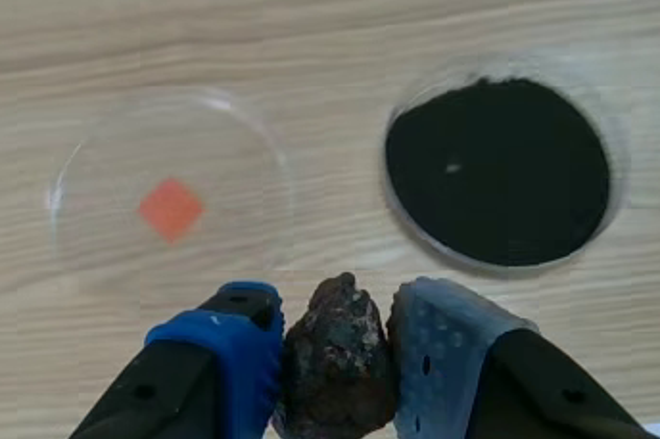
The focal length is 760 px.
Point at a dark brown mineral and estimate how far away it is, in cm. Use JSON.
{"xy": [336, 367], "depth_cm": 12.7}
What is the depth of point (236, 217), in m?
0.284
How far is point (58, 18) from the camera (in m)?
0.314
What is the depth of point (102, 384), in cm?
26.7
